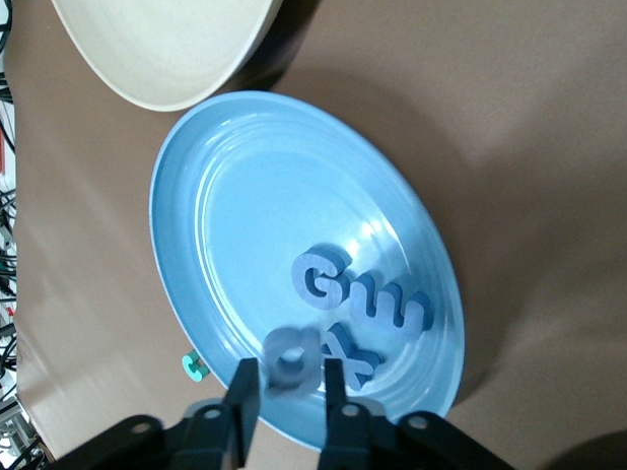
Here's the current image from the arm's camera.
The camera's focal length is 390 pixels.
[request] Where in the image do you see a blue plate, and how far from the camera (in mm)?
[reply] [192, 194], 239 millimeters
[request] Check: the spot at pixel [4, 107] nearer than 870 millimeters to camera?
[reply] yes
[request] Find a blue letter. Give the pixel, then the depth in mm.
[reply] [291, 358], 159 millimeters
[request] Which of the two, the spot at pixel [501, 222] or the spot at pixel [368, 333], is further from the camera?
[reply] spot at pixel [368, 333]
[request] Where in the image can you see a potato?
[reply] not visible
